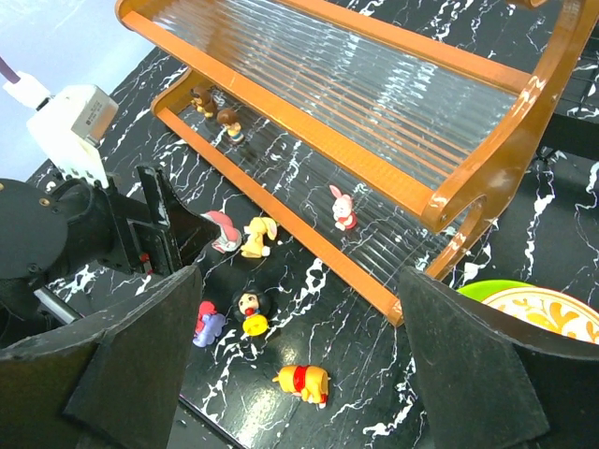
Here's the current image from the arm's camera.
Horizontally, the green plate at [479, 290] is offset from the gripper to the right.
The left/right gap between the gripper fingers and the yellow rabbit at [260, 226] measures forty-seven millimetres to the left.
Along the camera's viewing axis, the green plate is three hundred thirty-nine millimetres out.
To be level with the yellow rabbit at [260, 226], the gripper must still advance one hundred ninety-seven millimetres.
